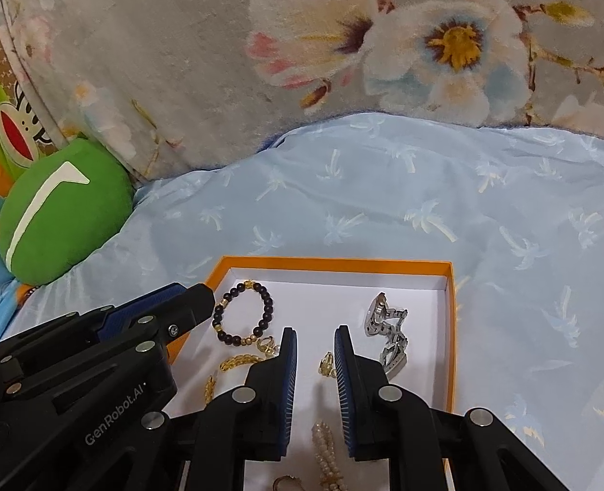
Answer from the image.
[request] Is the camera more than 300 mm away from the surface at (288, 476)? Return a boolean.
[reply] False
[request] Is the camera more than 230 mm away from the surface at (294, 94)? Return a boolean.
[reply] True
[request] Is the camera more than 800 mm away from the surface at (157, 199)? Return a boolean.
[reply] False
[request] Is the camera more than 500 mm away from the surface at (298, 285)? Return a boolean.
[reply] False
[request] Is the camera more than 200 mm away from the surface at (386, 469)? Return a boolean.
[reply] False
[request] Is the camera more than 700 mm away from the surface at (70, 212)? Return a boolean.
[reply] False
